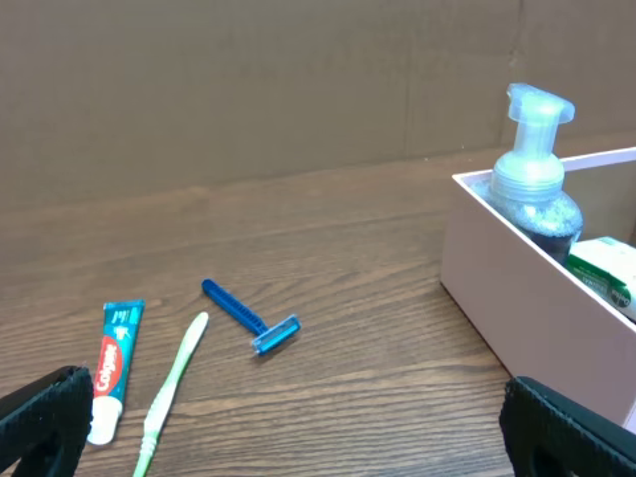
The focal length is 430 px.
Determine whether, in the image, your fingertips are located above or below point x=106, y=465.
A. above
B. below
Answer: A
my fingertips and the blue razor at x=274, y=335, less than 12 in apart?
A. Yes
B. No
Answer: A
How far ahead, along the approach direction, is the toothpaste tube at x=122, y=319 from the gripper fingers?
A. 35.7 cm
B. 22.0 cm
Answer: B
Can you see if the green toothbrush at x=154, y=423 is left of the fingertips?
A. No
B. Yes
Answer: B
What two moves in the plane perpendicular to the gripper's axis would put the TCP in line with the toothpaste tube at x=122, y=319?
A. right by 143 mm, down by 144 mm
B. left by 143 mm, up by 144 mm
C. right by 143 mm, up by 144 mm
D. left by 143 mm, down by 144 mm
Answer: D
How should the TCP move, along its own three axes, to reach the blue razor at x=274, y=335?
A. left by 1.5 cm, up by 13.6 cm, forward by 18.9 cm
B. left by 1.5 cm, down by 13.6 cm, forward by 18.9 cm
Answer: B
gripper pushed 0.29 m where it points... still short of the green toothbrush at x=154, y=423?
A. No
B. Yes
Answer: A
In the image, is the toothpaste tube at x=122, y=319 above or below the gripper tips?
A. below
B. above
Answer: B
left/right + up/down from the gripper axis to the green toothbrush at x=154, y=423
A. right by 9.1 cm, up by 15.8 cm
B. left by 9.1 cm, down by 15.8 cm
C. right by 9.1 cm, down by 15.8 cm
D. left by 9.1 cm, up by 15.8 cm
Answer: B
